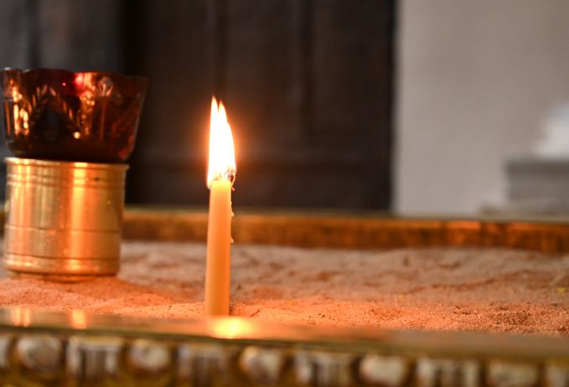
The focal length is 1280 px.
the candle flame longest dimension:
0.036 meters.
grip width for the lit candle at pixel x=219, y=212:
0.009 meters.
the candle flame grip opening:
0.010 meters.
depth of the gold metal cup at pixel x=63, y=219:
0.645 meters.
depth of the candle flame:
0.558 meters.
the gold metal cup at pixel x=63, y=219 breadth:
0.064 meters.
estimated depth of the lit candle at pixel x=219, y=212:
0.537 meters.
